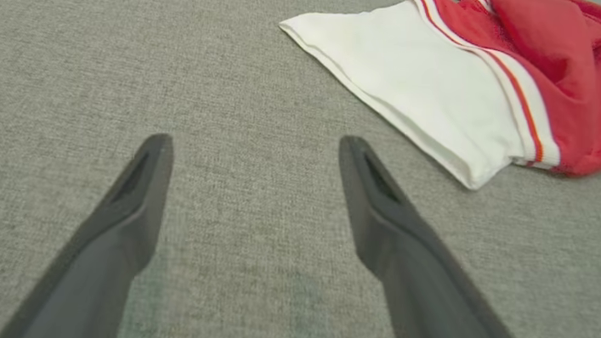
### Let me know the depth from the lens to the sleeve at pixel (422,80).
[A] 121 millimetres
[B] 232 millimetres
[B]

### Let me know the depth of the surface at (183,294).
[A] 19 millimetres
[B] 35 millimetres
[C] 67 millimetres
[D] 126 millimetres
[D]

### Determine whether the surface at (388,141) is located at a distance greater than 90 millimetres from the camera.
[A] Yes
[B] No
[A]

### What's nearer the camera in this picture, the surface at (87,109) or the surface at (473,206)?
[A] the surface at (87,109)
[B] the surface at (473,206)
[A]

